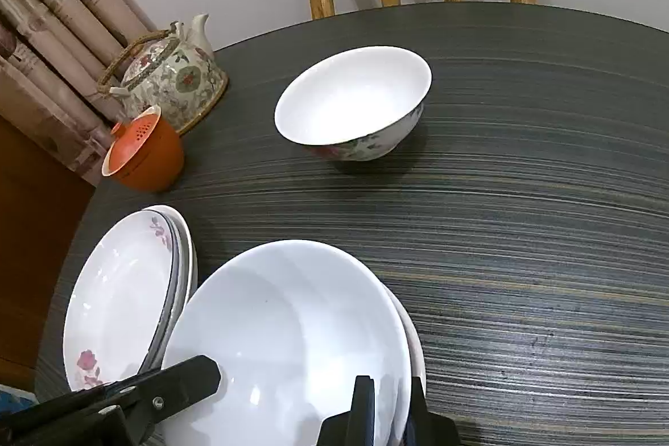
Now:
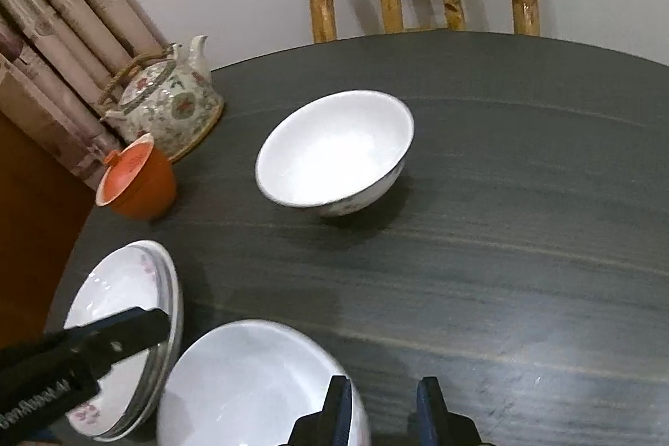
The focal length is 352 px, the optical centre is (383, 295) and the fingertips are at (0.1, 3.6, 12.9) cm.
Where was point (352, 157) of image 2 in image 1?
[371, 101]
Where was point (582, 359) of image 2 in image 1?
[615, 286]
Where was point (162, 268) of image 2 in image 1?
[174, 229]
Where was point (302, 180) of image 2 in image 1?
[323, 124]
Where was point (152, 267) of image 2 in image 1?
[162, 229]
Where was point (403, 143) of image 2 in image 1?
[422, 87]
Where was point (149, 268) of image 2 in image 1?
[159, 231]
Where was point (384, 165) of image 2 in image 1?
[404, 106]
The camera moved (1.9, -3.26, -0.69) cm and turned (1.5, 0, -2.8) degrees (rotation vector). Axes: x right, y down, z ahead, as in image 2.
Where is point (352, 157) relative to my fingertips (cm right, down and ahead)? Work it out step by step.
Same point in image 1: (371, 101)
Lens distortion: too large to triangulate
Depth ≈ 26.4 cm
Right of the camera ≈ -2.5 cm
Down from the camera ≈ -11.1 cm
Offset = (right, down, depth) - fingertips = (-2.5, -11.1, 26.4) - (0.1, 3.6, 12.9) = (-2.6, -14.7, 13.5) cm
Between the fingers? no
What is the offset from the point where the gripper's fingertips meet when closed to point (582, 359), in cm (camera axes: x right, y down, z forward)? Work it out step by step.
Same point in image 1: (615, 286)
Lens distortion: too large to triangulate
Depth ≈ 18.8 cm
Right of the camera ≈ 12.2 cm
Down from the camera ≈ 3.9 cm
Offset = (right, down, depth) - fingertips = (12.2, 3.9, 18.8) - (0.1, 3.6, 12.9) = (12.1, 0.3, 5.9) cm
Between the fingers? no
